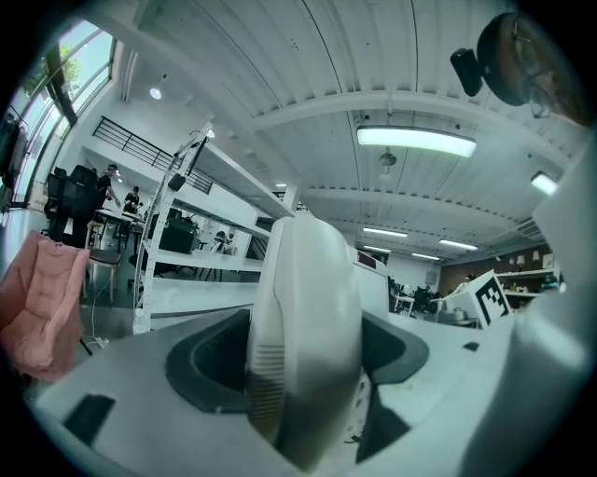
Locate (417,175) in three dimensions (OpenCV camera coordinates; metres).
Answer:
(1.851, -1.021, 1.728)

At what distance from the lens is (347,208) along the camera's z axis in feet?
12.231

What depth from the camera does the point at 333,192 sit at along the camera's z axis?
2.978 meters

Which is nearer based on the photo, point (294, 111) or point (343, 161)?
point (294, 111)

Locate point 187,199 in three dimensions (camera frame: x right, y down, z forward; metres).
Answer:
(-0.765, -0.274, 0.788)

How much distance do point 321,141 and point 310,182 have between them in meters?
1.226

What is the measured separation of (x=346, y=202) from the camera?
3.433m

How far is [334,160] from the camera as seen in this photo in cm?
212.9

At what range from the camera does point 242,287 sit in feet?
6.246

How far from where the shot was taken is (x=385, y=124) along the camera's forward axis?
46.91 inches

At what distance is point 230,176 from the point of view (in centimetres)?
127.4

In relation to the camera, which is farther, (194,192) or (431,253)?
(194,192)

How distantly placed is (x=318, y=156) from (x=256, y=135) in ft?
3.400

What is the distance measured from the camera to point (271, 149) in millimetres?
2023

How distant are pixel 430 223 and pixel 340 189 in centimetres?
263.2

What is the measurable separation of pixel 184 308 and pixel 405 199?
353.3 centimetres

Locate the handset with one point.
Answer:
(303, 316)

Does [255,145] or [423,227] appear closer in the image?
[255,145]
